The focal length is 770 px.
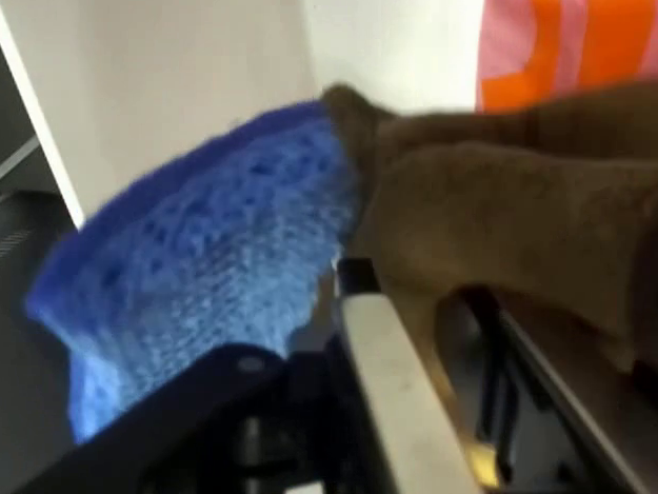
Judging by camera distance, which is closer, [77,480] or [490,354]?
[77,480]

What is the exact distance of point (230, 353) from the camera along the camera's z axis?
11.9 cm

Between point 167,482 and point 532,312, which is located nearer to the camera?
point 167,482

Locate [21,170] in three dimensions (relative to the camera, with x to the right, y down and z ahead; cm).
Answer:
(-29.3, -7.3, 71.4)

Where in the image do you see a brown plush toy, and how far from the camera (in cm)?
(515, 215), 13.7 cm

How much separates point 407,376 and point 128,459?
0.129 feet

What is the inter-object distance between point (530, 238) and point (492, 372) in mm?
27

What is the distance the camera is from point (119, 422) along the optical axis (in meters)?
0.099

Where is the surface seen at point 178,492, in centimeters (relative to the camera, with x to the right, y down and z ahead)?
(-1.8, 2.9, 9.1)

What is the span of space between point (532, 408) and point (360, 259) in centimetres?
4.8

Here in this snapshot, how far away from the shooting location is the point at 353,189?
0.167 meters

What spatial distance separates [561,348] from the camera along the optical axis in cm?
12.4

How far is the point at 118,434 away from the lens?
0.097 metres

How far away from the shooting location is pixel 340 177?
16.6 centimetres

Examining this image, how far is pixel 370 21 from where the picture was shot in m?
0.355

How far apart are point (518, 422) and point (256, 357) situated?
0.160ft

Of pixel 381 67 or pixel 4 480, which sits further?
pixel 4 480

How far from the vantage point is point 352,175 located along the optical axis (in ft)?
0.547
